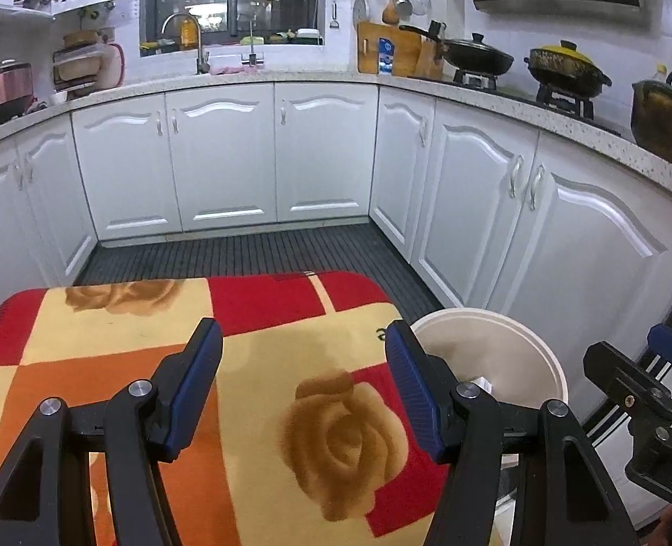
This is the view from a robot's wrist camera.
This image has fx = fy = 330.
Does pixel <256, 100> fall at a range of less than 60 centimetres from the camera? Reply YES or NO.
NO
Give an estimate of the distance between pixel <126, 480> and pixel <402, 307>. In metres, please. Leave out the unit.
1.156
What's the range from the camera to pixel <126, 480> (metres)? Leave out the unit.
0.046
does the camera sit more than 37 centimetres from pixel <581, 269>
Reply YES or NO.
YES
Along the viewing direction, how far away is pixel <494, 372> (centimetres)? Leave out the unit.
51.0
